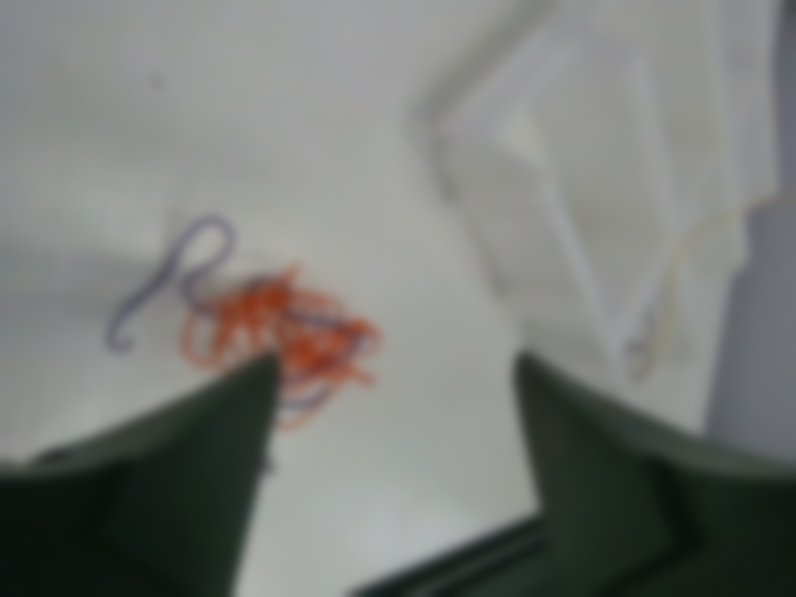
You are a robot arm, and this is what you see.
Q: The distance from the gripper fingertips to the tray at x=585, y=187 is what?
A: Around 287 mm.
